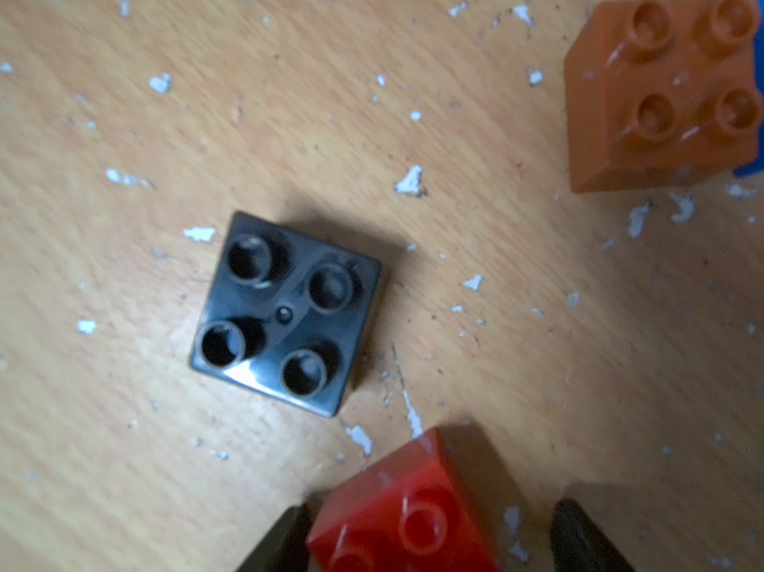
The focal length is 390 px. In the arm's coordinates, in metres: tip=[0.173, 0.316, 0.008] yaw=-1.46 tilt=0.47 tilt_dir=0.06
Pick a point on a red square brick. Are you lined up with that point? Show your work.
Red square brick: pixel (410, 553)
Going straight down, the gripper lands at: (423, 523)
Gap right in the picture ≈ -0.004 m
Gap up in the picture ≈ 0.003 m
Picture right, in the arm's axes = (cos(yaw), sin(yaw)) = (cos(-1.46), sin(-1.46)) = (0.111, -0.994)
Picture up, in the arm's axes = (-sin(yaw), cos(yaw)) = (0.994, 0.111)
Move = gap right · picture right + gap up · picture up = -0.004 · (0.111, -0.994) + 0.003 · (0.994, 0.111) = (0.003, 0.004) m
Target = tip + move = (0.173, 0.316) + (0.003, 0.004) = (0.176, 0.320) m
Length of the move = √(0.003² + 0.004²) = 0.005 m
Lined up (within 0.02 m)? 0.005 < 0.02, so yes
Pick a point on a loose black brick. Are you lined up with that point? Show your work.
Loose black brick: pixel (286, 312)
Going straight down, the gripper lands at: (423, 523)
Gap right in the picture ≈ -0.028 m
Gap up in the picture ≈ 0.048 m
Picture right, in the arm's axes = (cos(yaw), sin(yaw)) = (cos(-1.46), sin(-1.46)) = (0.111, -0.994)
Picture up, in the arm's axes = (-sin(yaw), cos(yaw)) = (0.994, 0.111)
Move = gap right · picture right + gap up · picture up = -0.028 · (0.111, -0.994) + 0.048 · (0.994, 0.111) = (0.045, 0.033) m
Target = tip + move = (0.173, 0.316) + (0.045, 0.033) = (0.218, 0.349) m
Length of the move = √(0.045² + 0.033²) = 0.056 m
Lined up (within 0.02 m)? 0.056 ≥ 0.02, so no
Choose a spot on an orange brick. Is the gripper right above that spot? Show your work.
Orange brick: pixel (662, 90)
Going straight down, the gripper lands at: (423, 523)
Gap right in the picture ≈ 0.044 m
Gap up in the picture ≈ 0.088 m
Picture right, in the arm's axes = (cos(yaw), sin(yaw)) = (cos(-1.46), sin(-1.46)) = (0.111, -0.994)
Picture up, in the arm's axes = (-sin(yaw), cos(yaw)) = (0.994, 0.111)
Move = gap right · picture right + gap up · picture up = 0.044 · (0.111, -0.994) + 0.088 · (0.994, 0.111) = (0.092, -0.034) m
Target = tip + move = (0.173, 0.316) + (0.092, -0.034) = (0.265, 0.282) m
Length of the move = √(0.092² + (-0.034)²) = 0.098 m
Lined up (within 0.02 m)? 0.098 ≥ 0.02, so no
